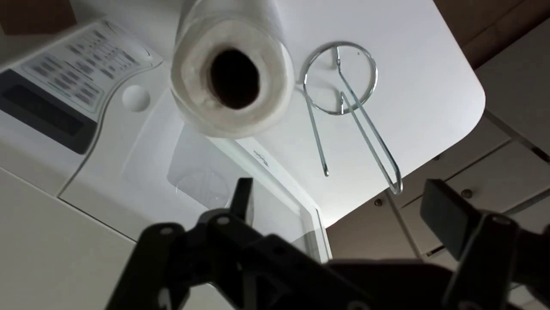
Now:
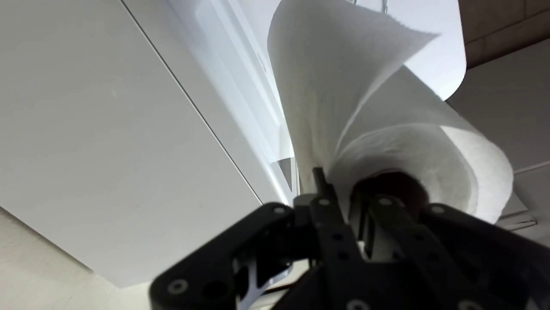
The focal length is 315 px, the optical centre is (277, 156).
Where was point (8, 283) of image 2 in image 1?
out of view
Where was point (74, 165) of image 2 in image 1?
out of view
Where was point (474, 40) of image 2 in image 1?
[483, 30]
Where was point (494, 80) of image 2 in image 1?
[520, 67]
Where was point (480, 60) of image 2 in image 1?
[497, 47]
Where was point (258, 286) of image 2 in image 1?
on the gripper
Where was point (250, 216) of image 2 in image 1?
on the gripper
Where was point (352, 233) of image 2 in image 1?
on the gripper
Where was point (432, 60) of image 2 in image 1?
[442, 96]
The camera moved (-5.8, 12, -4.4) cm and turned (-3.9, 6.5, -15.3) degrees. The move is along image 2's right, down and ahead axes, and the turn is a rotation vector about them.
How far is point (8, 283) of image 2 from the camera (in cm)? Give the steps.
Match in image 1: out of view, so can't triangulate
Depth by eye ~ 48.9 cm
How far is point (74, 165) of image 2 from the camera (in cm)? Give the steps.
Match in image 1: out of view, so can't triangulate
Depth by eye ~ 40.8 cm
